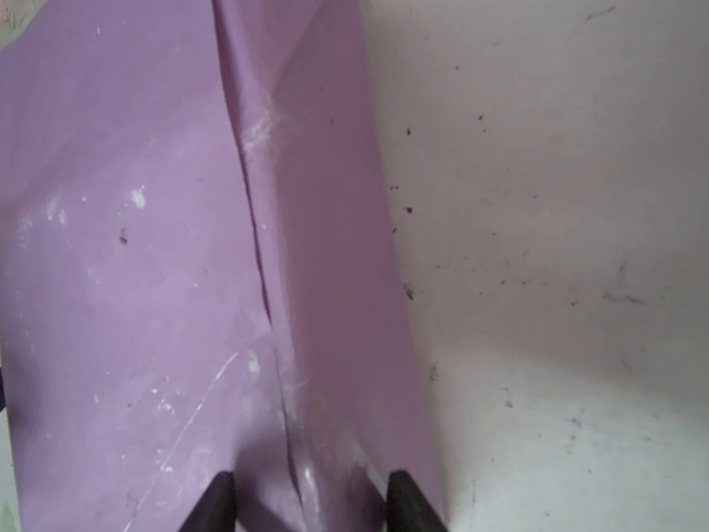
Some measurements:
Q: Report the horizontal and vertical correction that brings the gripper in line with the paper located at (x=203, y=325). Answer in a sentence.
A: The gripper is lined up with the paper once it moves 27 millimetres left and 35 millimetres up.
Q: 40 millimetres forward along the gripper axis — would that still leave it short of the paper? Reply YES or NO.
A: NO
